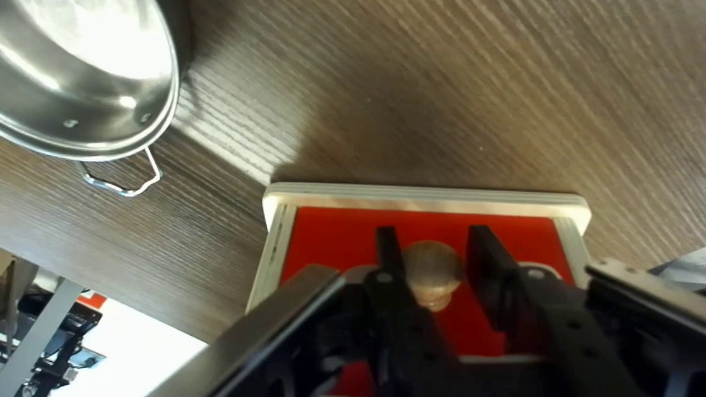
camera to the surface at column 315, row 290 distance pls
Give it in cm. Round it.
12 centimeters
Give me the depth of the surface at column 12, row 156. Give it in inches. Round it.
9 inches
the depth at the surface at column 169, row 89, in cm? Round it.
17 centimeters
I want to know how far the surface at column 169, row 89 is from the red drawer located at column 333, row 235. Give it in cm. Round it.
9 centimeters
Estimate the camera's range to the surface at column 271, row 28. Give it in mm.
168 millimeters
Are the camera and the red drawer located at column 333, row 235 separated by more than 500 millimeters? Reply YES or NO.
NO
